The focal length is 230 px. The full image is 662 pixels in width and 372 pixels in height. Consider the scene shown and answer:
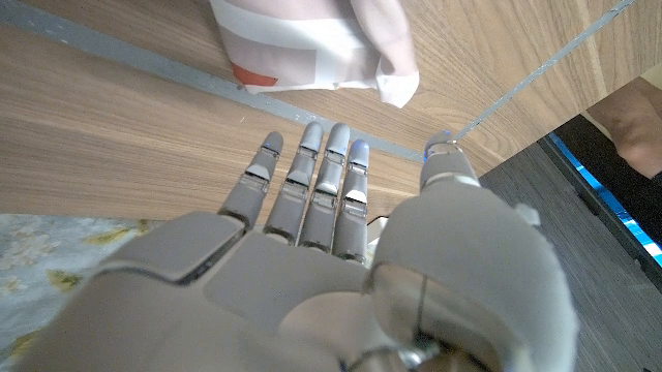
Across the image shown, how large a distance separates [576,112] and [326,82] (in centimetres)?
51.4

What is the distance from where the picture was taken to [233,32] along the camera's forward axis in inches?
6.54

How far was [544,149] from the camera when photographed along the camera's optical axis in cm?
144.7

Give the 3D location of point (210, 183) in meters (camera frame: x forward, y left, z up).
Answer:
(0.331, 0.179, 0.014)

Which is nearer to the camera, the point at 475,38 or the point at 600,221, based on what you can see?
the point at 475,38

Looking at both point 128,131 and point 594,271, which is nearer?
point 128,131

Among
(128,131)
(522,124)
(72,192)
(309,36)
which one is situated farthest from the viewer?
(522,124)

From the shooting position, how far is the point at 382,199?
20.54 inches

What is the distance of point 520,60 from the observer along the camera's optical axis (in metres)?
0.29

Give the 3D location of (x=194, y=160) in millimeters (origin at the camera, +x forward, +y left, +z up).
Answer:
(289, 176, 39)

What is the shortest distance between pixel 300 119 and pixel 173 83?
0.13 metres

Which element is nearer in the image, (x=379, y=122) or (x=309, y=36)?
(x=309, y=36)

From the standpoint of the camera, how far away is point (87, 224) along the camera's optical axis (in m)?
0.32

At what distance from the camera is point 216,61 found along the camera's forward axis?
0.20m

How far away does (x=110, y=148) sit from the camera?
245mm

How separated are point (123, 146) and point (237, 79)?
147 millimetres

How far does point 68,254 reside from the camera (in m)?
0.29

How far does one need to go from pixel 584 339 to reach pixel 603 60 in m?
1.58

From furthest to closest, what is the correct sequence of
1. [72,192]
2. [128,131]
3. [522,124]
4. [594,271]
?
[594,271] > [522,124] > [72,192] > [128,131]

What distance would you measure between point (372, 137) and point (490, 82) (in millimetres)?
169

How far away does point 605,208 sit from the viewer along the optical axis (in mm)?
1227

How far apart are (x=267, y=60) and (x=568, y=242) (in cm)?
183.8

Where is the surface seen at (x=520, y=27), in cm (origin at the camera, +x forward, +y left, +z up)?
(25.5, -20.6, 17.1)
